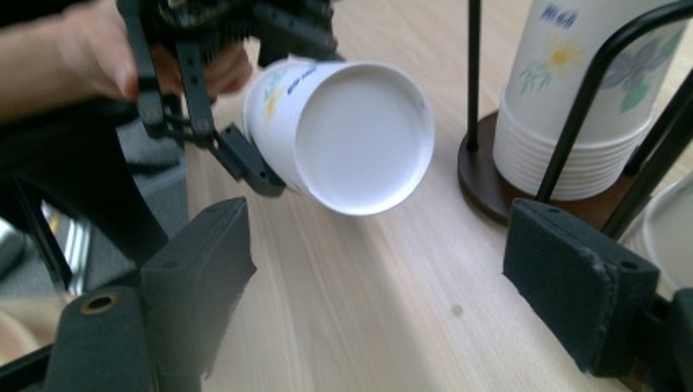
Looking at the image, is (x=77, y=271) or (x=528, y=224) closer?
(x=528, y=224)

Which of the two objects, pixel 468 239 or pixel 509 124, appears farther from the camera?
pixel 468 239

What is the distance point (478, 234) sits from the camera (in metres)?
0.220

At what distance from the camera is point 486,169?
0.233 meters

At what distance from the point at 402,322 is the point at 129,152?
5.369ft

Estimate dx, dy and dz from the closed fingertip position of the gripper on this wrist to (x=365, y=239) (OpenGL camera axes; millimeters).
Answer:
(4, -23, -124)

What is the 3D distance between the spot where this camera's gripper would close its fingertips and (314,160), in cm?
2.7

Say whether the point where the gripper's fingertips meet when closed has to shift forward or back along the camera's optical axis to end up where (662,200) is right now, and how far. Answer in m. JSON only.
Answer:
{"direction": "forward", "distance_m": 0.020}

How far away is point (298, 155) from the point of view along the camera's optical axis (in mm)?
115

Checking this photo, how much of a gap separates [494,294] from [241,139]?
15.7 cm

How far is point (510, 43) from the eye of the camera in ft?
1.060

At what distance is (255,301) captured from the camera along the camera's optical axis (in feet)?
0.746

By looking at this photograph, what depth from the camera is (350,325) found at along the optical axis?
205 millimetres

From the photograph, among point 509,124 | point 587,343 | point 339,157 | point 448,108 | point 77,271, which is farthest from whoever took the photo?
point 77,271

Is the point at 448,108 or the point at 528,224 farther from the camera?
the point at 448,108

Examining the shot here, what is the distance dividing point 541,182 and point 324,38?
14.2 centimetres

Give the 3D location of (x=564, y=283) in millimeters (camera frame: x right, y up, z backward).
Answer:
(46, -19, -74)

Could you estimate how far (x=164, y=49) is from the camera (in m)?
0.178

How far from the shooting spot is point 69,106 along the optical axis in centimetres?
33.2

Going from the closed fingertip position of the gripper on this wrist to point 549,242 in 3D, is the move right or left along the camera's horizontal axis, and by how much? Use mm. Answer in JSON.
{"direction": "right", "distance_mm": 37}

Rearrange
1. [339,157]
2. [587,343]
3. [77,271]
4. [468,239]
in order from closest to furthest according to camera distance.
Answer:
[587,343] → [339,157] → [468,239] → [77,271]

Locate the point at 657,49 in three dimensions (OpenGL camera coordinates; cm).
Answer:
(12.2, 5.7, -13.8)

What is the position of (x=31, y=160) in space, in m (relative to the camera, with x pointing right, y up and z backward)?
(-0.302, 0.033, -0.339)

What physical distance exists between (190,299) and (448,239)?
184 millimetres

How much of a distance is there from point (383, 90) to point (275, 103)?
0.042m

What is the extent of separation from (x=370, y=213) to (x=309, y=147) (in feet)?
0.104

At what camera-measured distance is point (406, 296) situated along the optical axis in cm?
20.7
